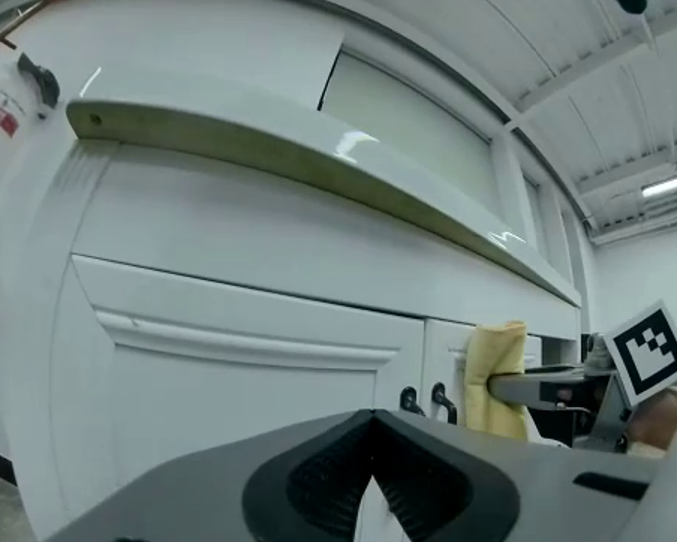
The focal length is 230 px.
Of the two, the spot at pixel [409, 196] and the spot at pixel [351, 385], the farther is the spot at pixel [409, 196].
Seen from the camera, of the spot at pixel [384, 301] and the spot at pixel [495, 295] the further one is the spot at pixel [495, 295].
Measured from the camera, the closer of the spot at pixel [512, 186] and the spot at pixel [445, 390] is the spot at pixel [445, 390].
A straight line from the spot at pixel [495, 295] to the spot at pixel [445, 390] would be 0.150 m long.
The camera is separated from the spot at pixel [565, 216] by 2.389 m.
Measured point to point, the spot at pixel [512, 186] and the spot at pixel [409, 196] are 2.069 m apart.
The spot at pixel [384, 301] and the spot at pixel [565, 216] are 4.067 m apart.
